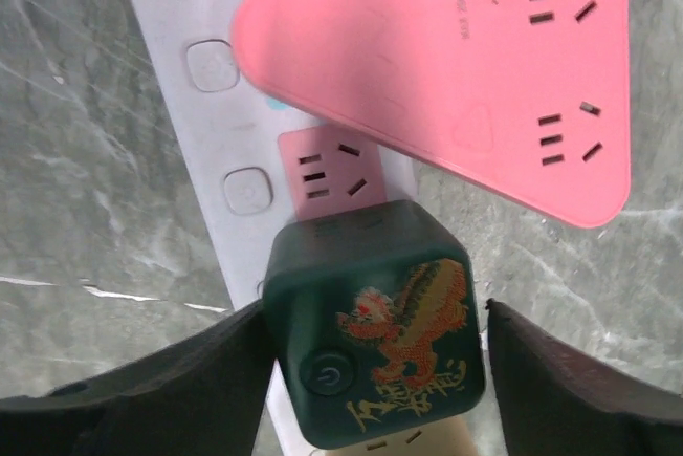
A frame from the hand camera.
- If the box drawn around the dark green plug is expanded until it covers the white power strip too, which vertical edge of the box stays where it was, the right or left one?
- Right
- If I want a cropped picture showing the dark green plug without the white power strip, should I cut from the right or left side?
- Left
